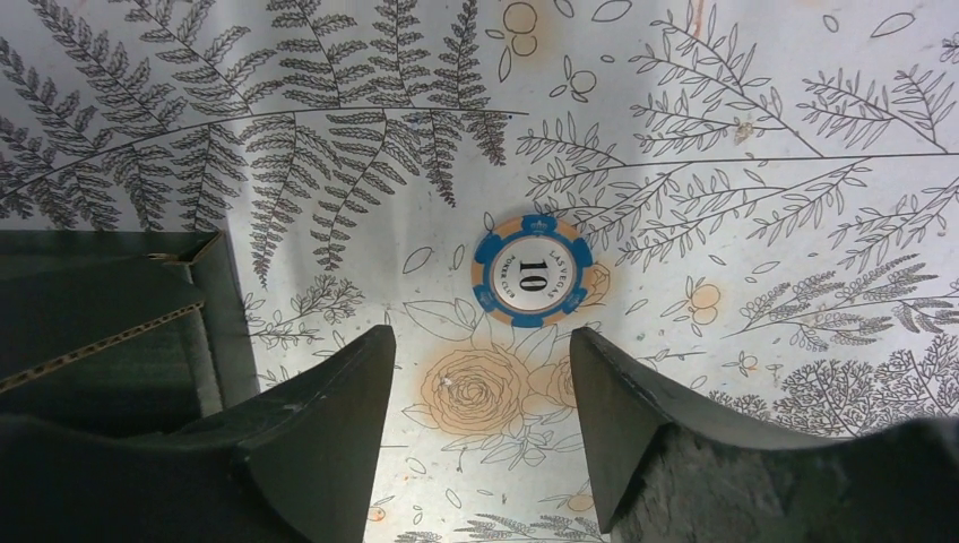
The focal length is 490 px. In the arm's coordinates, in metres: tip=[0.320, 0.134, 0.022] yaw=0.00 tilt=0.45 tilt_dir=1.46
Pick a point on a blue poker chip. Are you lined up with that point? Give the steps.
Blue poker chip: pixel (534, 257)
Spot straight below the gripper: (479, 309)
Error right in the picture ~ 0.018 m
Error up in the picture ~ 0.019 m
Picture right, in the arm's axes = (cos(yaw), sin(yaw)) = (cos(0.00), sin(0.00)) = (1.000, 0.000)
Picture up, in the arm's axes = (-sin(yaw), cos(yaw)) = (0.000, 1.000)
Move = error right * picture right + error up * picture up = 0.018 * (1.000, 0.000) + 0.019 * (0.000, 1.000) = (0.018, 0.019) m
Goal = tip + move = (0.320, 0.134) + (0.018, 0.019) = (0.338, 0.153) m
Distance to move = sqrt(0.018**2 + 0.019**2) = 0.026 m
Lined up (within 0.02 m)? 0.026 >= 0.02, so no
